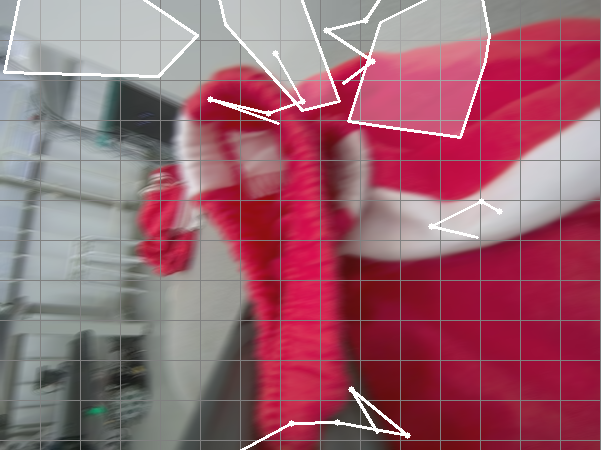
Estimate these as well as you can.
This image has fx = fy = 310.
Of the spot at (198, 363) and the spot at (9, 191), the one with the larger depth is the spot at (9, 191).
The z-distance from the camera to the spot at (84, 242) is 2.15 m.
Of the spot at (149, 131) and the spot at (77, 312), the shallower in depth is the spot at (149, 131).
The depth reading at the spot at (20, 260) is 2.19 m.
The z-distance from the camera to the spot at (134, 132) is 1.78 m.
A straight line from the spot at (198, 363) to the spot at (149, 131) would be 1.78 m long.
